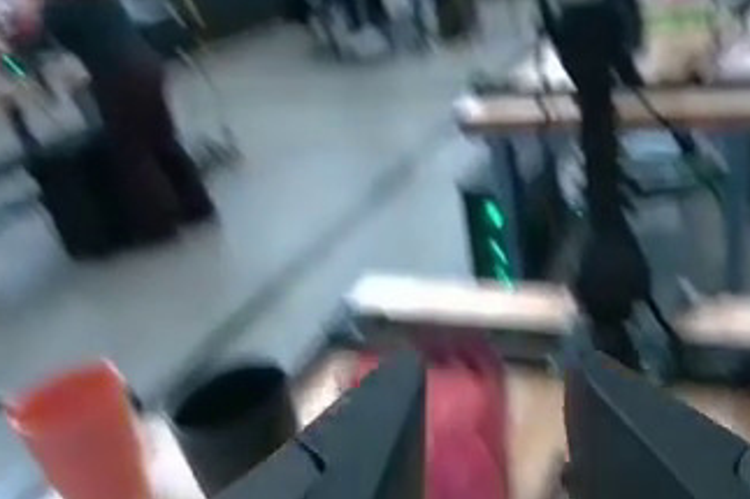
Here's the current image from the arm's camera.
forward gap from the fingertips along the approach axis to the mid-sized black cup: 13.4 inches
Up/down (gripper camera) from the gripper's centerline to the mid-sized black cup: Down
TCP lateral offset to the mid-sized black cup: Left by 5.8 inches
